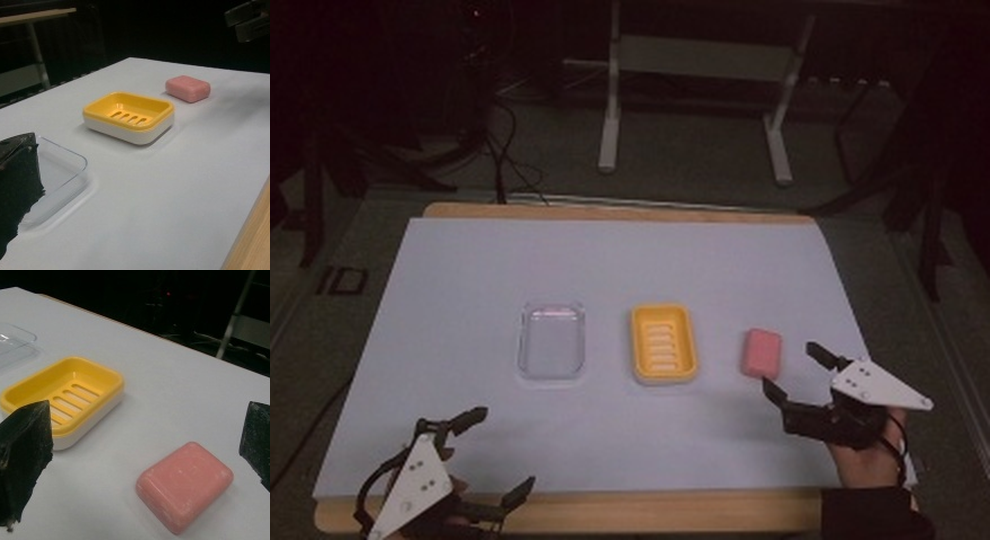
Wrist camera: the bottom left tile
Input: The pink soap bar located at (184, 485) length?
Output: I'd put the pink soap bar located at (184, 485) at 3.0 inches.
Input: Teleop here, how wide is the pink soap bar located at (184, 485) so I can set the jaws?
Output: Something like 2.0 inches.
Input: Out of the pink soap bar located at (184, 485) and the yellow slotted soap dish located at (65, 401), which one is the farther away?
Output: The yellow slotted soap dish is more distant.
